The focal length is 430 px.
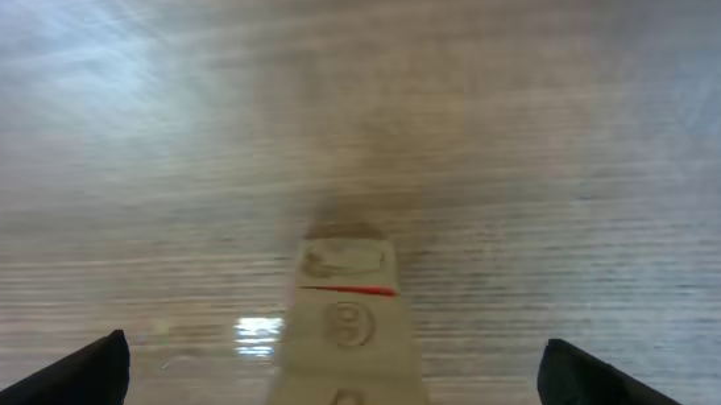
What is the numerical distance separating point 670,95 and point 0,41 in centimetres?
19.5

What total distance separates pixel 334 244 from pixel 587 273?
0.275 feet

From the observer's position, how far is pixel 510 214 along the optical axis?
0.452ft

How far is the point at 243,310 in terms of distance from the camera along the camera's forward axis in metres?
0.152

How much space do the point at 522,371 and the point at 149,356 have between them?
14.1 centimetres

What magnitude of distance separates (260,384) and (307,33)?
0.128 meters

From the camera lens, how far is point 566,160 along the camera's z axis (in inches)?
5.17

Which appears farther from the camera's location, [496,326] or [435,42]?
[496,326]

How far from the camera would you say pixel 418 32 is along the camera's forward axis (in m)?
0.119

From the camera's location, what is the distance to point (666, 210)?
137 millimetres

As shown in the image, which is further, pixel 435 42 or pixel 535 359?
pixel 535 359

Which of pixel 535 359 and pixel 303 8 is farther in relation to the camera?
pixel 535 359

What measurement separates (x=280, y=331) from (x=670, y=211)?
133 millimetres

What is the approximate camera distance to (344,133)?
12.9cm

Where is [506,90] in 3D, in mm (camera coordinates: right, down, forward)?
(41, -32, 124)

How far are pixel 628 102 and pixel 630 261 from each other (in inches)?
2.05

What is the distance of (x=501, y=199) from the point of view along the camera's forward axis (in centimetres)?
13.6

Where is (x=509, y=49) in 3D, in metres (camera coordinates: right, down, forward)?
(0.041, -0.042, 0.120)

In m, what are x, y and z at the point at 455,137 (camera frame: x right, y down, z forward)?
(0.028, -0.019, 0.129)

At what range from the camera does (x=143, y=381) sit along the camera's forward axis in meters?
0.165

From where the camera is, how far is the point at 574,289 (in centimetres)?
14.7
